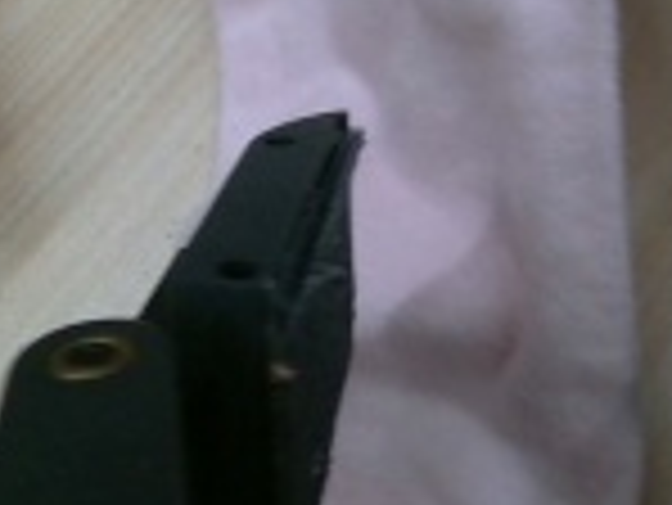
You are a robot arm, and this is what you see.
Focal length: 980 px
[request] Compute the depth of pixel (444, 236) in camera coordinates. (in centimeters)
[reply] Estimated at 11.9 centimeters.
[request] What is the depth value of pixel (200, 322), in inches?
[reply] Around 2.8 inches.
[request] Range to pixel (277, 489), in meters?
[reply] 0.071 meters from the camera.
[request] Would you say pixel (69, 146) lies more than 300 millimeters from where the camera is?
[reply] no
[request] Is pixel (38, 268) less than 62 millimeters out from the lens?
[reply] no
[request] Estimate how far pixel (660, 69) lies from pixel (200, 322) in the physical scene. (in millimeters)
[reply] Looks like 103 millimeters.
